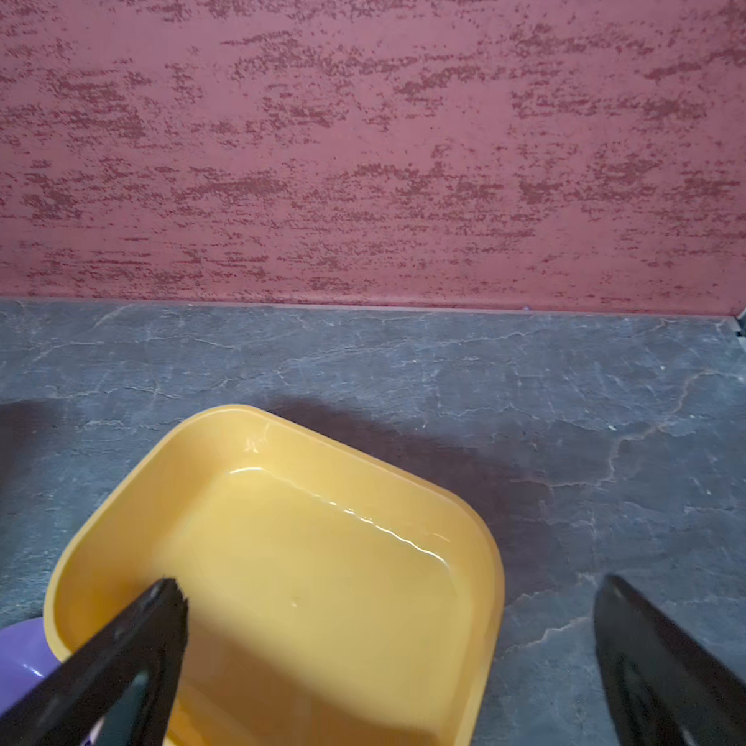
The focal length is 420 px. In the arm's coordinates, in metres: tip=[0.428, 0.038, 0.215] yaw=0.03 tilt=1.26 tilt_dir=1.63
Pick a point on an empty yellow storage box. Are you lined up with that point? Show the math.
Empty yellow storage box: at (309, 567)
Spot straight below the gripper: (417, 732)
Error right in the image ≈ -0.072 m
Error up in the image ≈ 0.085 m
Image right, in the arm's axes = (cos(yaw), sin(yaw)) = (cos(0.03), sin(0.03)) = (1.000, 0.030)
Image up, in the arm's axes = (-sin(yaw), cos(yaw)) = (-0.030, 1.000)
Move = error right × image right + error up × image up = -0.072 × (1.000, 0.030) + 0.085 × (-0.030, 1.000) = (-0.075, 0.083) m
Target = tip + move = (0.428, 0.038) + (-0.075, 0.083) = (0.353, 0.121) m
Length of the move = √((-0.075)² + 0.083²) = 0.112 m
Lined up (within 0.02 m)? 0.112 ≥ 0.02, so no
